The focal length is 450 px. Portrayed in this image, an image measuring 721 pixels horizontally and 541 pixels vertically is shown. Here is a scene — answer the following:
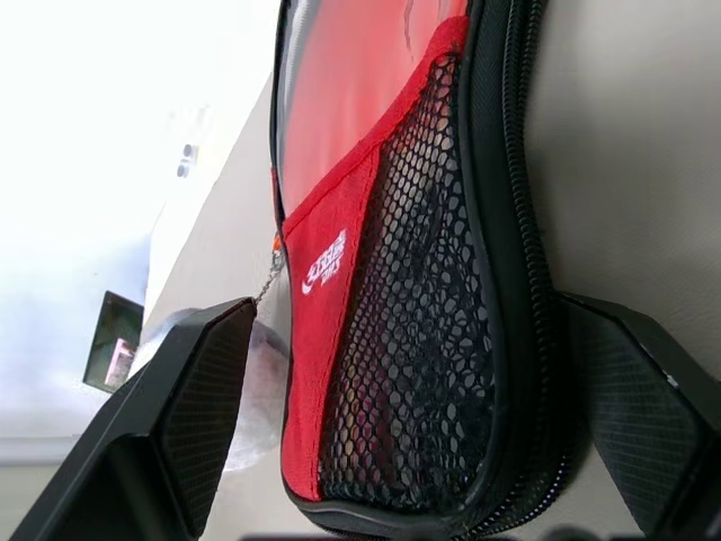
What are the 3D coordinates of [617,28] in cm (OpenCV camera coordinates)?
(6.1, -5.6, 10.2)

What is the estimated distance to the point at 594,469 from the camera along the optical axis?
3.46 inches

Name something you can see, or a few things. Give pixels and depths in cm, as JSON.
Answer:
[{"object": "case", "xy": [372, 292], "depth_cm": 13.0}]

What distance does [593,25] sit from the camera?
10.6 centimetres

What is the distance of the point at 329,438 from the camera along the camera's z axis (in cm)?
13.3

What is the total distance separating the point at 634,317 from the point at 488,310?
0.03 metres

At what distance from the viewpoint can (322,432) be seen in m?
0.14

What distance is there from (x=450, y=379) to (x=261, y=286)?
0.19m

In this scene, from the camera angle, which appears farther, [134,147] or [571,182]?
[134,147]

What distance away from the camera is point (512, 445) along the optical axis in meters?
0.08

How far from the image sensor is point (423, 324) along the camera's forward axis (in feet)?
0.34

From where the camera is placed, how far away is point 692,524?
0.203 feet

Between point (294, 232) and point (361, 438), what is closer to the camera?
point (361, 438)

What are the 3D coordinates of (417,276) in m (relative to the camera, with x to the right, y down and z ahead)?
(0.015, 0.002, 0.109)

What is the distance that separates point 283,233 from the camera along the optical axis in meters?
0.22

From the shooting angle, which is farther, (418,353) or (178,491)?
(418,353)

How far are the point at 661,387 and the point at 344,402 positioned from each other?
0.277ft
